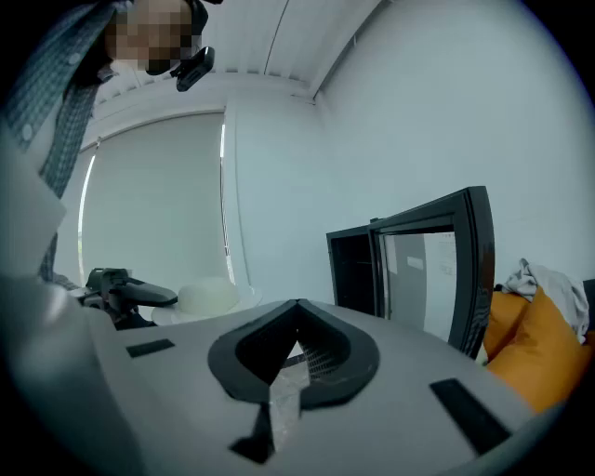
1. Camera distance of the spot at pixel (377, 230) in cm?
35.4 centimeters
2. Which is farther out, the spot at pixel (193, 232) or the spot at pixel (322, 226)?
the spot at pixel (322, 226)
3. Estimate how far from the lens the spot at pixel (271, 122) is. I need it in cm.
106.0 centimeters
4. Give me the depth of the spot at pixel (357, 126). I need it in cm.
90.4 centimeters
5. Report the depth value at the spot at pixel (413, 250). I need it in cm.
23.1 centimeters
